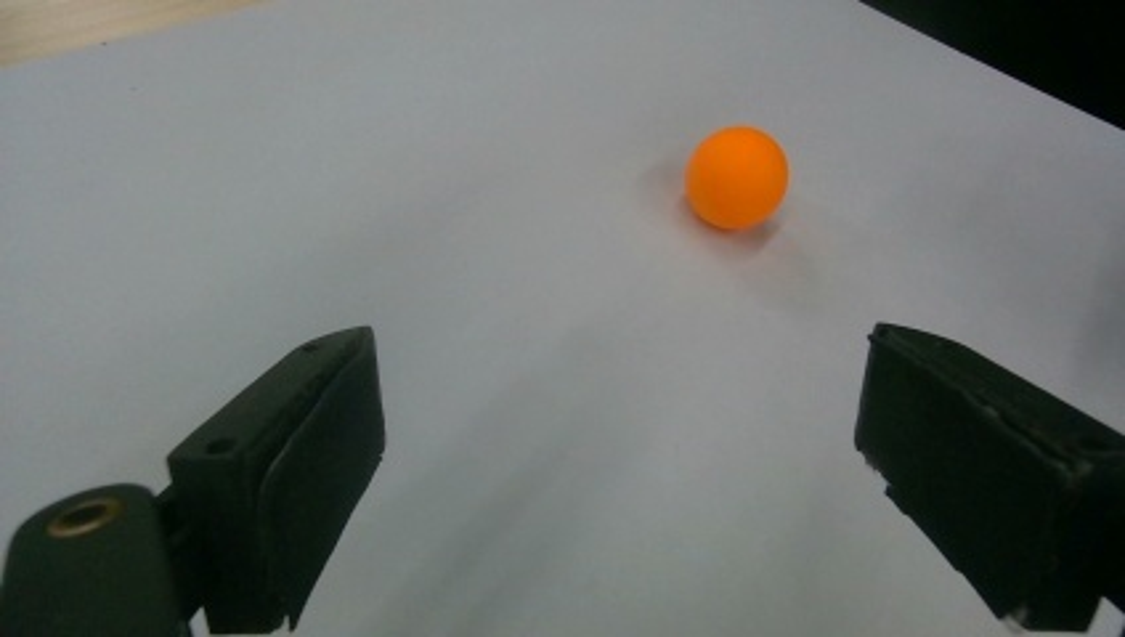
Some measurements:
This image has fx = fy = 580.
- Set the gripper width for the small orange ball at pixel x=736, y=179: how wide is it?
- About 3.7 centimetres.
